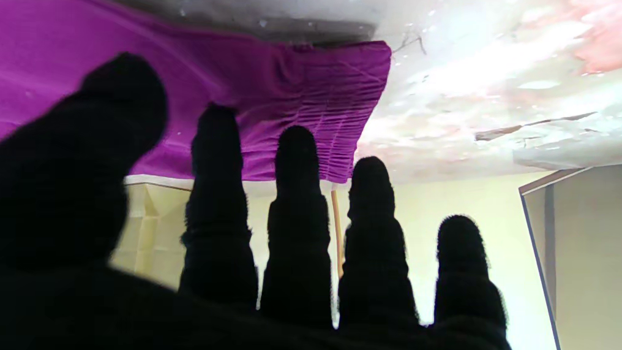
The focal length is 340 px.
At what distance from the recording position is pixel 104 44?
0.12 metres

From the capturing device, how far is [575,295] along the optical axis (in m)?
0.43

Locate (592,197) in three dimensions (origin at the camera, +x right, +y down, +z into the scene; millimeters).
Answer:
(339, 27, 420)

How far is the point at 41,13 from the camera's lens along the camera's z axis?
0.378ft

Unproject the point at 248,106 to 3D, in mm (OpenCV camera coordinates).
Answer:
(-28, -31, 147)

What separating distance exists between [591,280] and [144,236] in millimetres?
627

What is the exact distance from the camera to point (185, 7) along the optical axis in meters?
0.13

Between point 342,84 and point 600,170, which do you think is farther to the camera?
point 600,170

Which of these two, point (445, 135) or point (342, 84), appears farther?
point (445, 135)

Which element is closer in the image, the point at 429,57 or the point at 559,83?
the point at 429,57

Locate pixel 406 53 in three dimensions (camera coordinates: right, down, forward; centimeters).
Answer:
(4.7, -6.1, 16.7)

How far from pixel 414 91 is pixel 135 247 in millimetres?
502

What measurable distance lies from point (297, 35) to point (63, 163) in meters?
0.11

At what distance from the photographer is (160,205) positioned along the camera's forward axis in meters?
0.58

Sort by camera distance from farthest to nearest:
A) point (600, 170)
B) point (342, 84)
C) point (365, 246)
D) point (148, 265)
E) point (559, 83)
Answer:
point (148, 265)
point (600, 170)
point (559, 83)
point (342, 84)
point (365, 246)

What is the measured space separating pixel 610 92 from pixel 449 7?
0.496 feet

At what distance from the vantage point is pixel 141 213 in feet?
1.78

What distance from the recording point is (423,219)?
0.54 meters

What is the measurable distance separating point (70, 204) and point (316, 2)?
0.365 ft

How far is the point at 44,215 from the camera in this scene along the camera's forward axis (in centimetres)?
5.8

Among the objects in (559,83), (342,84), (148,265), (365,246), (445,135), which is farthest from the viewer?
(148,265)

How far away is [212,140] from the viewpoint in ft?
0.39

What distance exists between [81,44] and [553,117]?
0.29m
